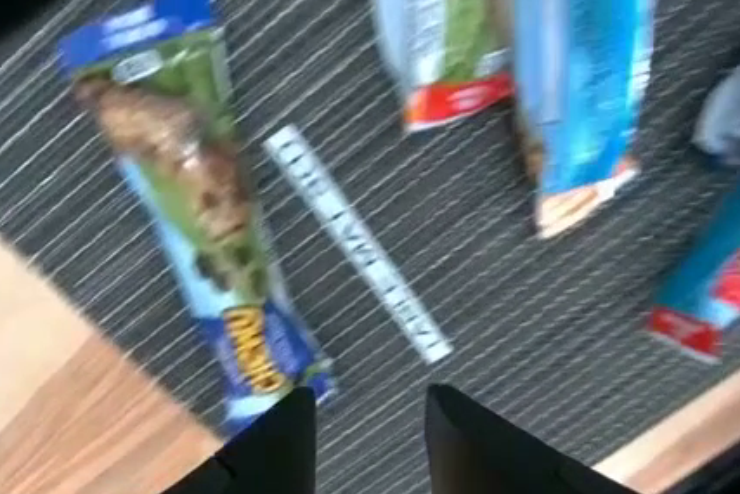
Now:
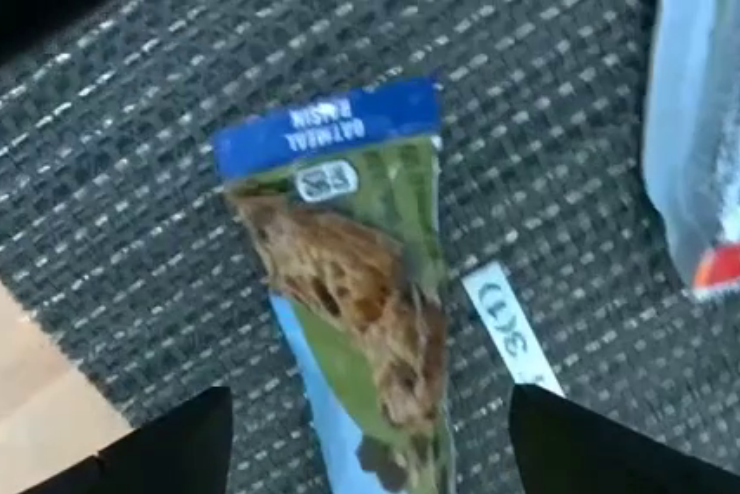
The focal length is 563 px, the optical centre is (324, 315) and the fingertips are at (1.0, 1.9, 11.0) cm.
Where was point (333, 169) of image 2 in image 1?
[143, 58]
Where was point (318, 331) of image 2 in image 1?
[151, 177]
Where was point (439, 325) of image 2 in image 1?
[234, 162]
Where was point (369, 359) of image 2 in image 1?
[187, 192]
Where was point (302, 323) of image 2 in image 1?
[140, 171]
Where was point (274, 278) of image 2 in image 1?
[115, 140]
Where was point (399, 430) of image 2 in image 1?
[216, 243]
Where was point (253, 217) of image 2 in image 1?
[93, 95]
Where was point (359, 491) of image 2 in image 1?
[202, 296]
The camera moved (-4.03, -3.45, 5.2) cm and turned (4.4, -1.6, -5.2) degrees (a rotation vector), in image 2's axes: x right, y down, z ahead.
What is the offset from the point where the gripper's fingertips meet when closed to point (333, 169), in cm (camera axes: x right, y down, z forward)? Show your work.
Match in image 1: (143, 58)
Lens distortion: small
Corrected for the turn = (143, 58) rotated by (-4.4, 1.6, 5.2) degrees = (187, 96)
Disparity in x = 187 − 333 = -146 px
Pixels from centre = 187 − 324 = -137 px
Depth = (focal length × move right − pixels from centre × move ahead) / disparity = (563 × (-4.03) − (-137) × 5.2) / (-146) = (-2268.89 − (-712.4)) / (-146) = -1556.49 / (-146) = 10.7 cm
Right of the camera = (x − centre x) × depth / focal length = (333 − 324) × 10.7 / 563 = 0.2 cm
Down from the camera = (y − centre y) × depth / focal length = (169 − 315) × 10.7 / 563 = -2.8 cm
Offset = (right, down, depth) − fingertips = (0.2, -2.8, 10.7) − (1.0, 1.9, 11.0) = (-0.8, -4.7, -0.3) cm
If I closed now, would that point be between the fingertips? no
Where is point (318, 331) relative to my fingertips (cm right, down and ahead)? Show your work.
Match in image 1: (151, 177)
Lens distortion: small
Corrected for the turn = (151, 177) rotated by (-4.4, 1.6, 5.2) degrees = (182, 209)
Disparity in x = 182 − 318 = -136 px
Pixels from centre = 182 − 324 = -142 px
Depth = (focal length × move right − pixels from centre × move ahead) / disparity = (563 × (-4.03) − (-142) × 5.2) / (-136) = (-2268.89 − (-738.4)) / (-136) = -1530.49 / (-136) = 11.3 cm
Right of the camera = (x − centre x) × depth / focal length = (318 − 324) × 11.3 / 563 = -0.1 cm
Down from the camera = (y − centre y) × depth / focal length = (331 − 315) × 11.3 / 563 = 0.3 cm
Offset = (right, down, depth) − fingertips = (-0.1, 0.3, 11.3) − (1.0, 1.9, 11.0) = (-1.1, -1.6, 0.3) cm
If I closed now, would that point be between the fingertips? maybe
